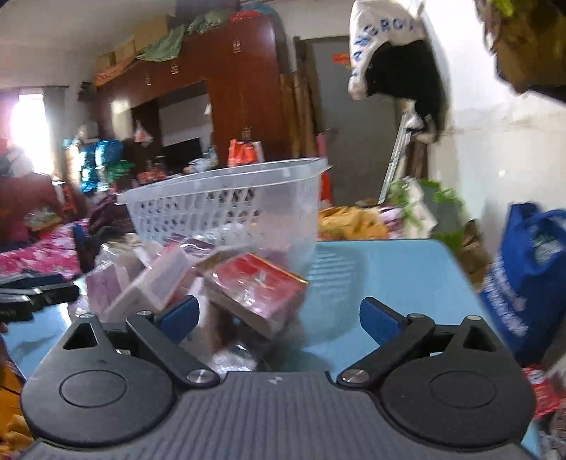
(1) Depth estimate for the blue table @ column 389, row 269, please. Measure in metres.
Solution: 0.30
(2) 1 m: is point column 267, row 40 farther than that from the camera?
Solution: yes
